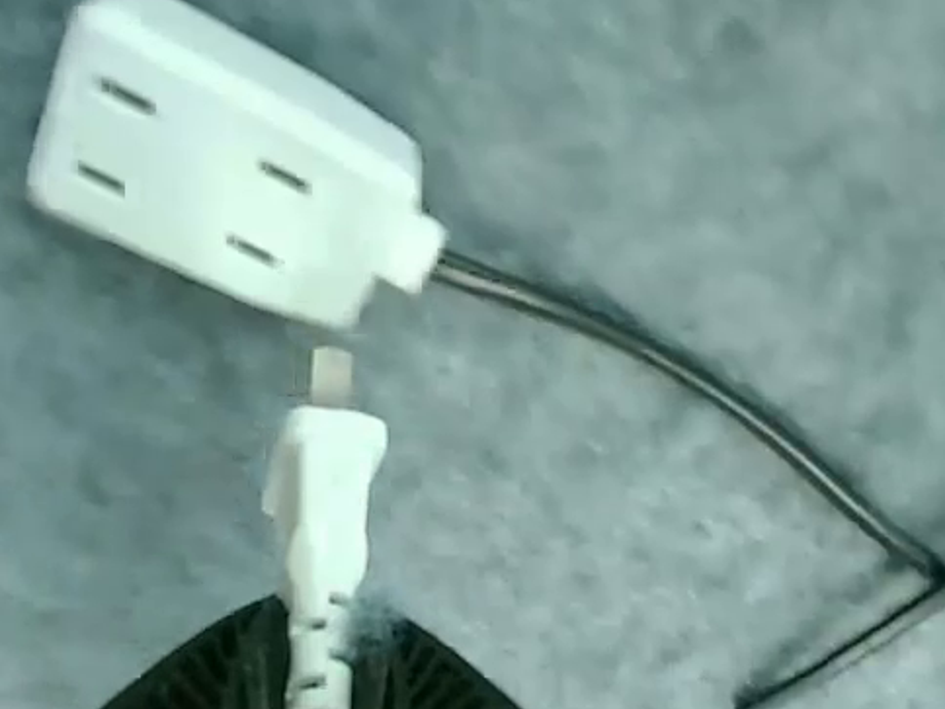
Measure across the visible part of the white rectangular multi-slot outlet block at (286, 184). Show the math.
True size: about 5.8 cm
Endpoints: (50, 77), (438, 253)
Apparent size = sqrt((438 - 50)^2 + (253 - 77)^2) = 426 px
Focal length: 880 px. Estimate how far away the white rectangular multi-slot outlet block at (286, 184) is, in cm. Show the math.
Distance from the camera = focal length * true size / apparent size = 880 * 5.8 / 426 = 12.0 cm
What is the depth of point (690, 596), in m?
0.18
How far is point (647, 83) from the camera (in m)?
0.13
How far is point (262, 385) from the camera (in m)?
0.16
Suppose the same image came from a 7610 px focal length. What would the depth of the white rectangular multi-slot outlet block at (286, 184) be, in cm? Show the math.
Distance from the camera = focal length * true size / apparent size = 7610 * 5.8 / 426 = 103.6 cm
